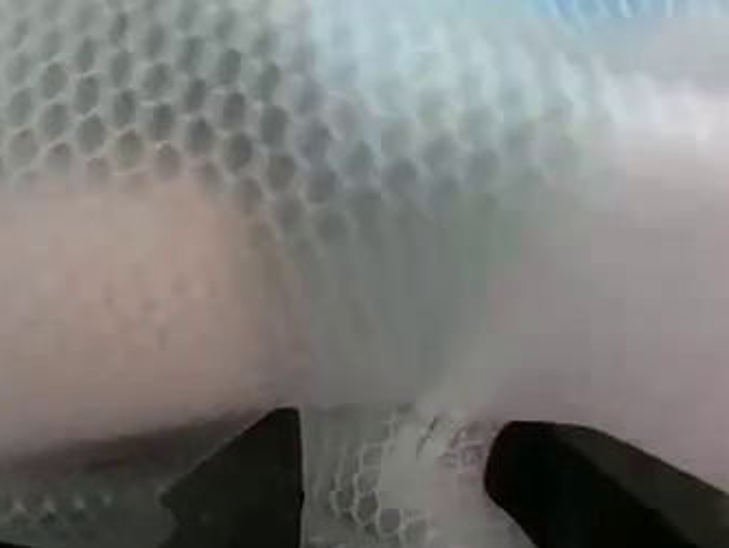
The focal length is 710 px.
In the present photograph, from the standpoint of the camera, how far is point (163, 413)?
102mm

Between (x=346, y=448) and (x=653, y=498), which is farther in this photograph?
(x=346, y=448)

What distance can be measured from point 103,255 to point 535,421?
0.07 metres

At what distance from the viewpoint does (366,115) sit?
9.4cm

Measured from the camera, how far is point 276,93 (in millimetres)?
92

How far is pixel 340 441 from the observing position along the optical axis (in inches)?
4.03

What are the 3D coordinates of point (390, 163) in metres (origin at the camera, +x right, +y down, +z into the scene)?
(0.003, -0.015, 0.095)

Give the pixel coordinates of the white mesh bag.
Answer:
[417, 461]

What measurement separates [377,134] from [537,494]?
54 millimetres

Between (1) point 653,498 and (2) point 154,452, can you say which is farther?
(2) point 154,452

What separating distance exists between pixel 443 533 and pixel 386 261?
0.04 m

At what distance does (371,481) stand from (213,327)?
0.103 ft

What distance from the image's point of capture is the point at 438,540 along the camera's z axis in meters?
0.10

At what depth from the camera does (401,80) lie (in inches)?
3.73

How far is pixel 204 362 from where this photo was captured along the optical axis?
0.330 ft

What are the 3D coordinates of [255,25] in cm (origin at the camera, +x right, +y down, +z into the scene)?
(-1.4, -3.1, 9.2)

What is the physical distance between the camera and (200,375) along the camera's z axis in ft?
0.33
